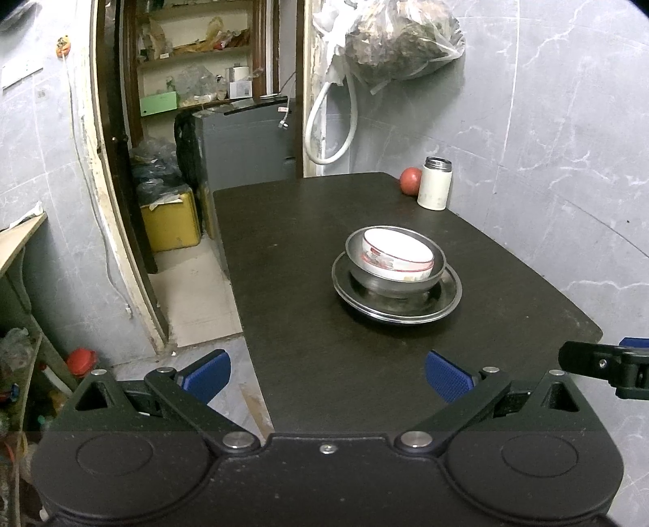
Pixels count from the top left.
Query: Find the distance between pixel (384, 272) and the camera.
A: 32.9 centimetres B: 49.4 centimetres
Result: A: 32.9 centimetres
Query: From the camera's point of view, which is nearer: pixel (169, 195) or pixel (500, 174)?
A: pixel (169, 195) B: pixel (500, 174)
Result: B: pixel (500, 174)
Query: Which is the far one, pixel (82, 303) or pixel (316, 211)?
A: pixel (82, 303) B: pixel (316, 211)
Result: A: pixel (82, 303)
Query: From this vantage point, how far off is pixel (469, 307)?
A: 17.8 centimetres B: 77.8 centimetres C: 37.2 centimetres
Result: C: 37.2 centimetres
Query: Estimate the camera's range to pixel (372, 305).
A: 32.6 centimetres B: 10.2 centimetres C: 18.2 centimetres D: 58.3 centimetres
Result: A: 32.6 centimetres
